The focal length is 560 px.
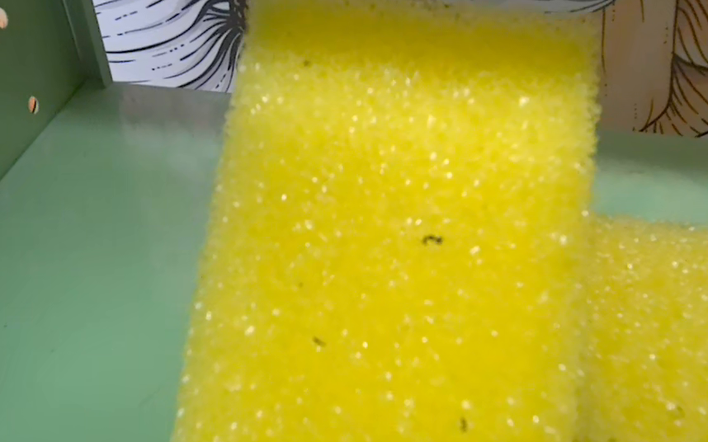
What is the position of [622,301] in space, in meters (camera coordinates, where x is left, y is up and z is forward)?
(-0.066, -0.019, 0.134)

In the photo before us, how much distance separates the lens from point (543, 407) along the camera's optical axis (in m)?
0.086

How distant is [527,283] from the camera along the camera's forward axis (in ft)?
0.298

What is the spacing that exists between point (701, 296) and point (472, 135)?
0.273ft

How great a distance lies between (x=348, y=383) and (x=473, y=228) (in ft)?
0.104

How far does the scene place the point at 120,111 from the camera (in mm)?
225

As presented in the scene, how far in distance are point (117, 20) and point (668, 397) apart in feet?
1.176

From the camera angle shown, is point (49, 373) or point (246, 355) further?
point (49, 373)

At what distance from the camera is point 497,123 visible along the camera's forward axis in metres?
0.098

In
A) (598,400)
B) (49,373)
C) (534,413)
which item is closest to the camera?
(534,413)

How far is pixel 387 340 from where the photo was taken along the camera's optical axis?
9.0 centimetres

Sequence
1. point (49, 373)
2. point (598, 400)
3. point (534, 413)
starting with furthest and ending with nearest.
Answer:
point (49, 373) → point (598, 400) → point (534, 413)

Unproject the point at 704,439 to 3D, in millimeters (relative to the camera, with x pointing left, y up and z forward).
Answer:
(-70, -41, 109)

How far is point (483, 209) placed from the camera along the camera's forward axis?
0.094m

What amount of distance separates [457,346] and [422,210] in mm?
22

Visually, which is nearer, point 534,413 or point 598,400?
point 534,413

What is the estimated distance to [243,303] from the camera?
93 mm

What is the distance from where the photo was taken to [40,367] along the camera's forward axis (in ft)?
0.453

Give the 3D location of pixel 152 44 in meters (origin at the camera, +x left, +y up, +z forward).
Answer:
(0.130, 0.105, 0.365)

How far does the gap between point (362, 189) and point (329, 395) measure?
33 millimetres

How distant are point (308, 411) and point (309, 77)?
0.183ft

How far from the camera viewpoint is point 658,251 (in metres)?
0.148

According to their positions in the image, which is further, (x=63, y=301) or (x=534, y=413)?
(x=63, y=301)
